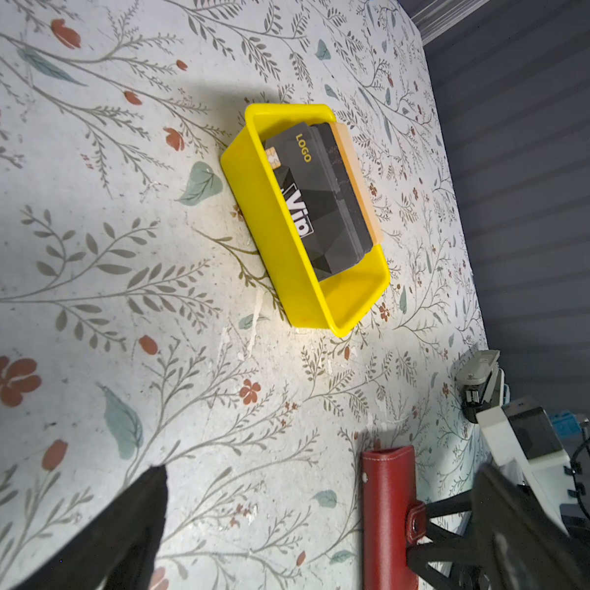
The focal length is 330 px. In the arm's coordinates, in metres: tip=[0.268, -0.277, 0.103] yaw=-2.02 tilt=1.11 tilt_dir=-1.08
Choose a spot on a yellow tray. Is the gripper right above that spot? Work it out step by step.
Yellow tray: pixel (316, 312)
Where the gripper would land: (163, 465)
Gap right in the image: about 0.065 m
Gap up in the image: about 0.075 m
Image right, in the arm's axes = (cos(yaw), sin(yaw)) = (cos(-2.02), sin(-2.02)) = (-0.434, -0.901)
Image up, in the arm's axes = (-sin(yaw), cos(yaw)) = (0.901, -0.434)
Move = gap right * image right + gap up * image up = 0.065 * (-0.434, -0.901) + 0.075 * (0.901, -0.434) = (0.039, -0.091) m
Target = tip + move = (0.268, -0.277) + (0.039, -0.091) = (0.307, -0.368) m
Distance to move = sqrt(0.039^2 + (-0.091)^2) = 0.099 m
Lined up (within 0.02 m)? 0.099 >= 0.02, so no
